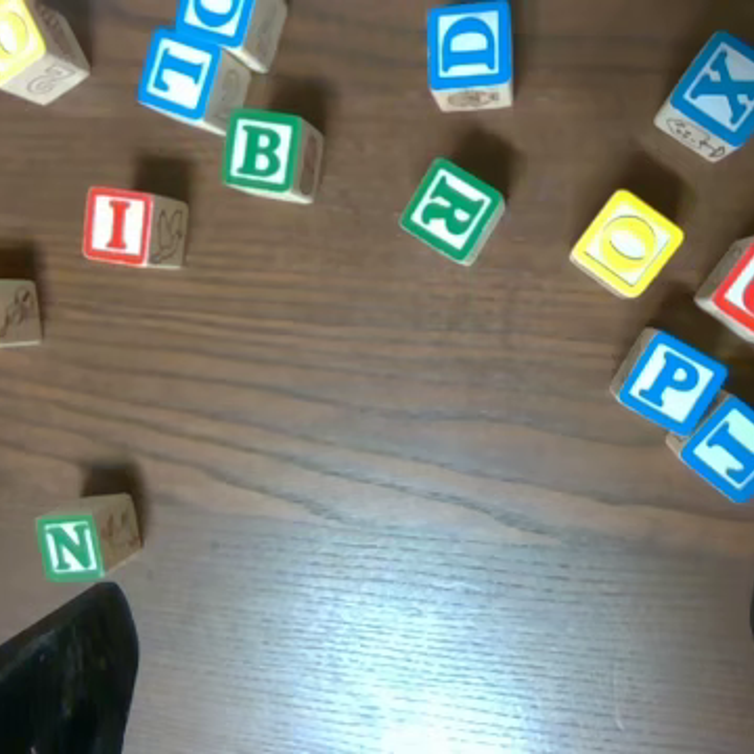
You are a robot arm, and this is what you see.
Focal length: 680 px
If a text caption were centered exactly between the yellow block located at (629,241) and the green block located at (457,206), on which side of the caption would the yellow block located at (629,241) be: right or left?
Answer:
right
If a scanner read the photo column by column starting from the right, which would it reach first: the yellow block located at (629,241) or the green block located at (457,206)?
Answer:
the yellow block
